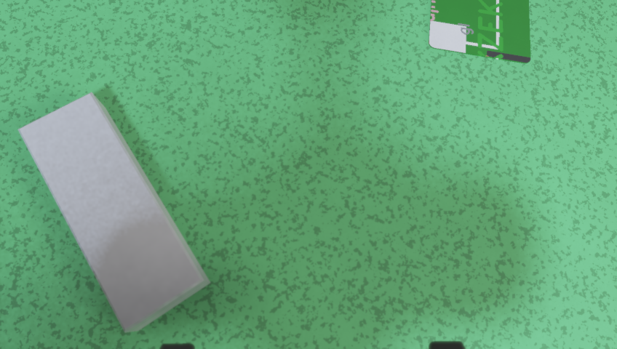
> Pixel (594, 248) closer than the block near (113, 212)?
No
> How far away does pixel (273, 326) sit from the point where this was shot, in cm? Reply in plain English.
The distance from the camera to pixel (273, 326) is 16.4 centimetres.
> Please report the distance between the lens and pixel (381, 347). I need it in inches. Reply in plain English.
Pixel (381, 347) is at a depth of 6.5 inches.
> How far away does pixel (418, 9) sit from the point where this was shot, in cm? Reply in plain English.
Pixel (418, 9) has a depth from the camera of 21.9 centimetres.
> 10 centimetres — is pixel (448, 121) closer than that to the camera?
No
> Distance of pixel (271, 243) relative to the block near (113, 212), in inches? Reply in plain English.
Between the block near (113, 212) and pixel (271, 243), the distance is 2.5 inches.
